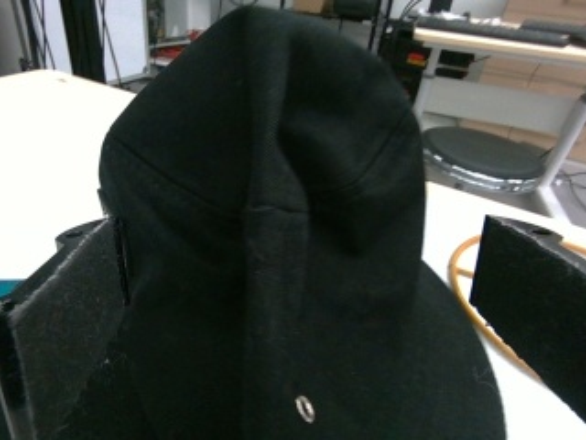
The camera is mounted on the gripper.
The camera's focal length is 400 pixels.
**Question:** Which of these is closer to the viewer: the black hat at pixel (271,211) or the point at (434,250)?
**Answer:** black hat at pixel (271,211)

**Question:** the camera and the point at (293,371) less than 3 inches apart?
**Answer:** Nope.

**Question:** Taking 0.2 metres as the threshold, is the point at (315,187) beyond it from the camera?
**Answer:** Nope.

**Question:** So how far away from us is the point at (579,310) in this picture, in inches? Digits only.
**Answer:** 2.9

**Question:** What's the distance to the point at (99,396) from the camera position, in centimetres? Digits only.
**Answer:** 15.3

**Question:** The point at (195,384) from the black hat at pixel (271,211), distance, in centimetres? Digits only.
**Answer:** 8.5

